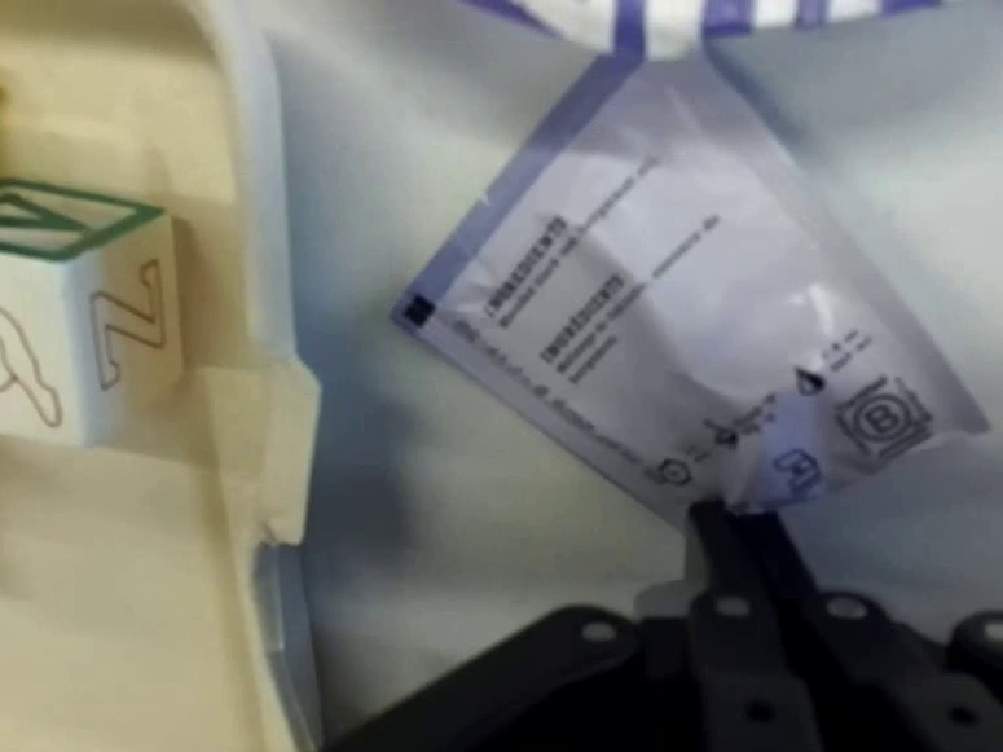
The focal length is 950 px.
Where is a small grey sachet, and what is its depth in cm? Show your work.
Pixel: (680, 298)
Endpoints: (511, 160), (887, 465)
Size in pixels = √((887 − 511)² + (465 − 160)²) = 484 px
True size ≈ 7.8 cm
Distance = focal length × true size / size in pixels = 950 × 7.8 / 484 = 15.3 cm
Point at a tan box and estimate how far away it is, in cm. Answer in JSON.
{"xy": [73, 674], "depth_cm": 22.2}
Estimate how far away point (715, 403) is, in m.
0.155
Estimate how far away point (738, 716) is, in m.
0.096
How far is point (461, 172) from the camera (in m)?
0.150
